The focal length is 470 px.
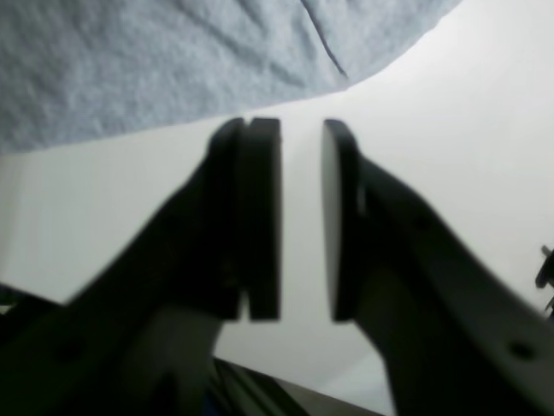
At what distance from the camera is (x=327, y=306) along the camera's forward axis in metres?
0.329

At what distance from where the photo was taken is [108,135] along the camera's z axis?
0.200m

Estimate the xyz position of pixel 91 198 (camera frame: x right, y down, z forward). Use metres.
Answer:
(-0.079, -0.004, 0.205)

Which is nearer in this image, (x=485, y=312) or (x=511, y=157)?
(x=485, y=312)

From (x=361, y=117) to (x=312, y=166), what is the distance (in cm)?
4.4

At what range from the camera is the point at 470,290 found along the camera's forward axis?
0.066 meters

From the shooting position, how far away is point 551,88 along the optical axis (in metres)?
0.412

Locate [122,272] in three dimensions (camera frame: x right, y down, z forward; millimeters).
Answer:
(-24, 10, 74)

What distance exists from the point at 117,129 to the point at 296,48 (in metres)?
0.098

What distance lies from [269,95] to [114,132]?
8.0 cm

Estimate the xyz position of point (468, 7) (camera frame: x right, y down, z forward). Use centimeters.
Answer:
(13.1, -13.6, 30.7)

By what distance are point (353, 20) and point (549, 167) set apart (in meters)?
0.323

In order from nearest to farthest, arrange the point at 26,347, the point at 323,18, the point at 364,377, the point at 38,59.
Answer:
the point at 26,347, the point at 38,59, the point at 323,18, the point at 364,377

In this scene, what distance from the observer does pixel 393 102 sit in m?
0.295

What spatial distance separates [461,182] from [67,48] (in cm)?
30.5

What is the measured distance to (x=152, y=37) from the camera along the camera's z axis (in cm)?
19.5

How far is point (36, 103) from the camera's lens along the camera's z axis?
0.180m

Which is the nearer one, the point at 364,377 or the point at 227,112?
the point at 227,112

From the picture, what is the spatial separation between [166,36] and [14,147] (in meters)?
0.074

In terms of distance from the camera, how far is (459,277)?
0.069 m

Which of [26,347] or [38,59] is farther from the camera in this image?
[38,59]

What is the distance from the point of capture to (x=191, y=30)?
205 millimetres

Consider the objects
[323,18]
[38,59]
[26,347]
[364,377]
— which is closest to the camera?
[26,347]
